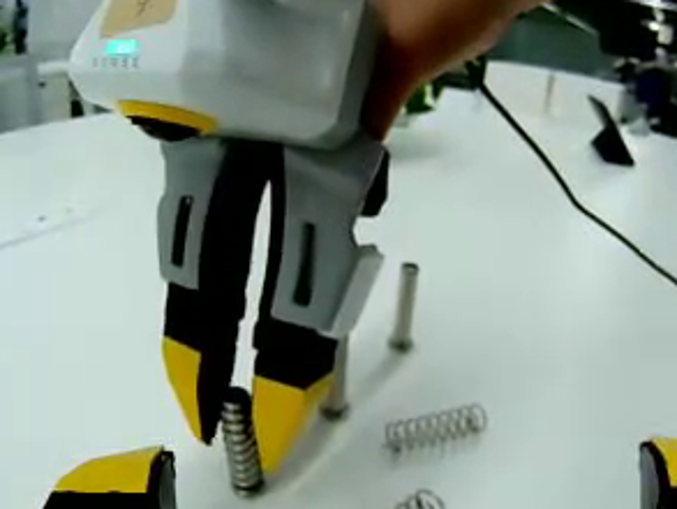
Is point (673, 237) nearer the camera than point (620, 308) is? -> Nope.
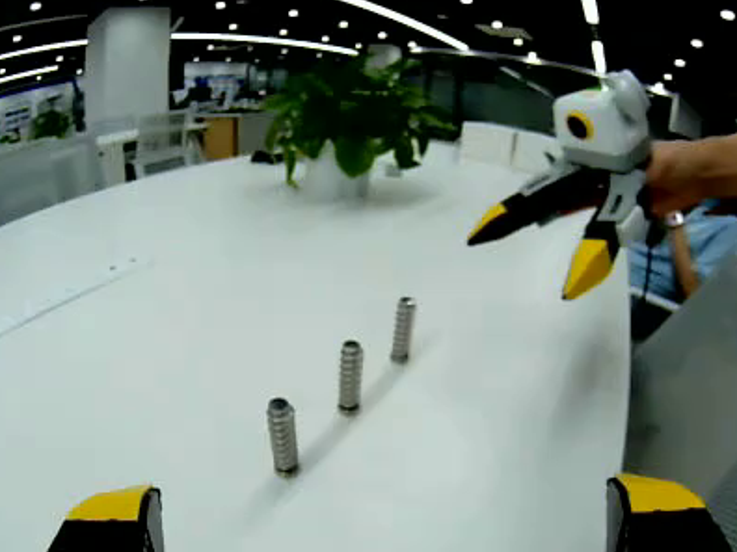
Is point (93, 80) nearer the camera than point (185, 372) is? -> Nope.
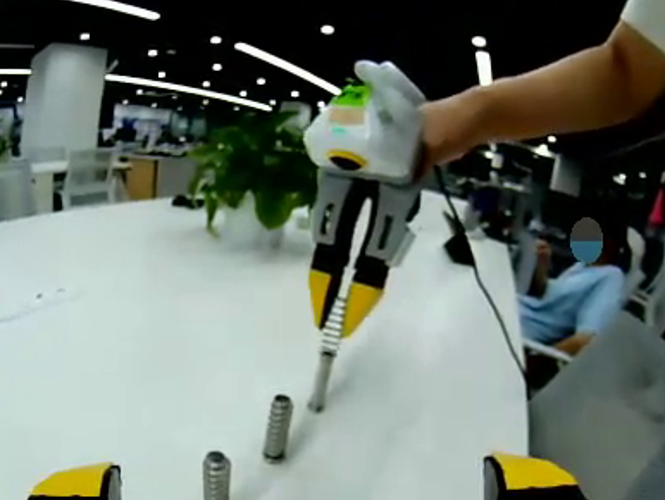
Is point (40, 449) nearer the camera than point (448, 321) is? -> Yep.
